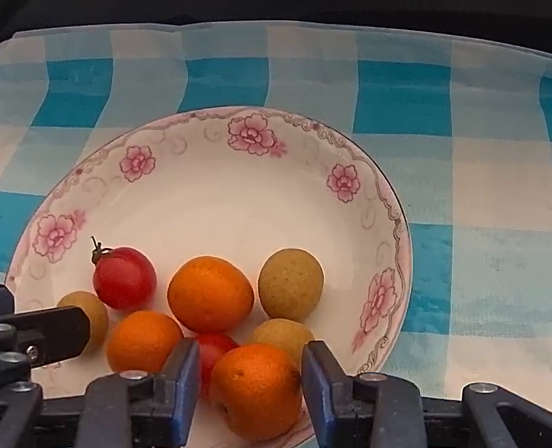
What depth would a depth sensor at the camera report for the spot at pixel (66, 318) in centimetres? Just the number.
15.9
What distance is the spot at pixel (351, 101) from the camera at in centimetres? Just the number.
29.0
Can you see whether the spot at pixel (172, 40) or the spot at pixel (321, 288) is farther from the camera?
spot at pixel (172, 40)
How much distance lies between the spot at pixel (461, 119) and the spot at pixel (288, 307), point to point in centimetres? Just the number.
15.1
